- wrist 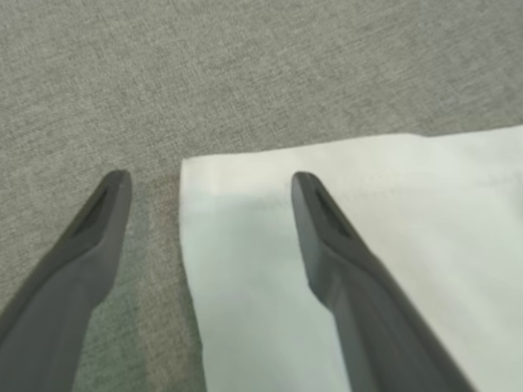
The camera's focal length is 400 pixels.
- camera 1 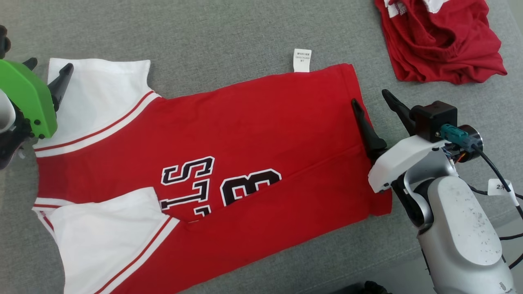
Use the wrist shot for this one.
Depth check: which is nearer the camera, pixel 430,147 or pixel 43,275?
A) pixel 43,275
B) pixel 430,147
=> A) pixel 43,275
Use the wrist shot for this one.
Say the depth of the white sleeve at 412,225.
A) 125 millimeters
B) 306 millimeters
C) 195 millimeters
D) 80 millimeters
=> A) 125 millimeters
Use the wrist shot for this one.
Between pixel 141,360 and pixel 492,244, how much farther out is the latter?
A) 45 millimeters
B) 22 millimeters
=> B) 22 millimeters
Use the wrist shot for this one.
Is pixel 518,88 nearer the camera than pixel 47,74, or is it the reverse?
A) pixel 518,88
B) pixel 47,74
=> B) pixel 47,74
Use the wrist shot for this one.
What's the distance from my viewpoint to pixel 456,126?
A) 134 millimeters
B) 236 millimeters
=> A) 134 millimeters
